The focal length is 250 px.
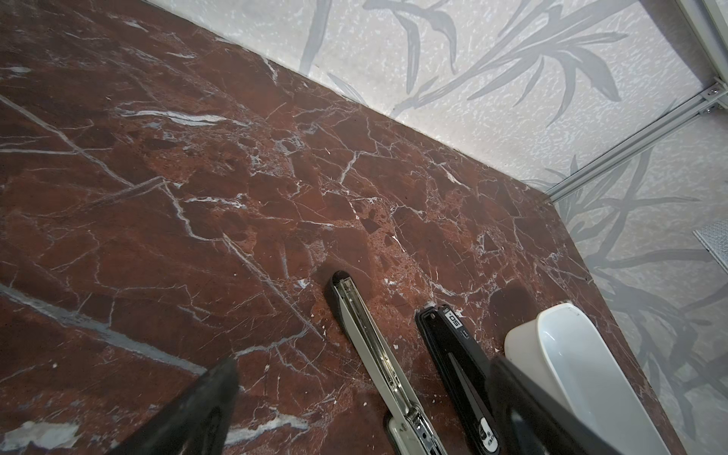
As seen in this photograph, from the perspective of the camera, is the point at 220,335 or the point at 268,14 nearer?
the point at 220,335

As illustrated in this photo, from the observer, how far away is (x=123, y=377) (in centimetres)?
17.7

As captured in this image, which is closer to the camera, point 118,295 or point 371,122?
point 118,295

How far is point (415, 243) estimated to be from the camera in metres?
0.386

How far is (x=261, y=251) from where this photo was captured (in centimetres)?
26.6

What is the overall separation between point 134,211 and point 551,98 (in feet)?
2.490

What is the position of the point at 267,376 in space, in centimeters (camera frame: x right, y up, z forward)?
(-8.1, -11.9, 21.7)

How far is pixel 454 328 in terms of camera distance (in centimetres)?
28.9

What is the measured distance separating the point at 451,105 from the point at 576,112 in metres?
0.312

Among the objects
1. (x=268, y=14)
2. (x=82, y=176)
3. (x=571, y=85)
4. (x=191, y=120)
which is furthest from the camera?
(x=571, y=85)

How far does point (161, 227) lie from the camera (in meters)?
0.232

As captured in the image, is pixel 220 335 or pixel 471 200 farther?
pixel 471 200

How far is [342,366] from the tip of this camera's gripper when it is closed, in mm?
176

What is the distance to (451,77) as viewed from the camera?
520mm

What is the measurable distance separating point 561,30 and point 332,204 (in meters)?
0.523

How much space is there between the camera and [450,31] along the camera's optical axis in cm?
45.6

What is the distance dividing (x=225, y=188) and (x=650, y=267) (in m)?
0.910

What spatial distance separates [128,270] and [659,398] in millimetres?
957

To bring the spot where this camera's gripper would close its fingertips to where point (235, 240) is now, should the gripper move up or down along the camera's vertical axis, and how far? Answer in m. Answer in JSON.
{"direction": "up", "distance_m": 0.037}

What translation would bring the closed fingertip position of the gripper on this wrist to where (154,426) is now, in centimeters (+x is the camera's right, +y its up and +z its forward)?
(-5.1, 0.4, -3.1)

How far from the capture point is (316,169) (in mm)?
361

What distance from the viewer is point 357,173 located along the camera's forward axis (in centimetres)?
39.9

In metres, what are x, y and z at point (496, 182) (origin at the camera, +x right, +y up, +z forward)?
(0.333, 0.102, 0.634)

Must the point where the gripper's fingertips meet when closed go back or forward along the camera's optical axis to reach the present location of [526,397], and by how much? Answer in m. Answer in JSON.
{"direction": "back", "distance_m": 0.022}

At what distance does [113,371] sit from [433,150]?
558 millimetres

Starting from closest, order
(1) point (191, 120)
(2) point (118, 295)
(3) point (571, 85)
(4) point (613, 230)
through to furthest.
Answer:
1. (2) point (118, 295)
2. (1) point (191, 120)
3. (3) point (571, 85)
4. (4) point (613, 230)

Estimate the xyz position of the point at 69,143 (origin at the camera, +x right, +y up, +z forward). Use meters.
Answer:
(-0.264, 0.070, 0.229)
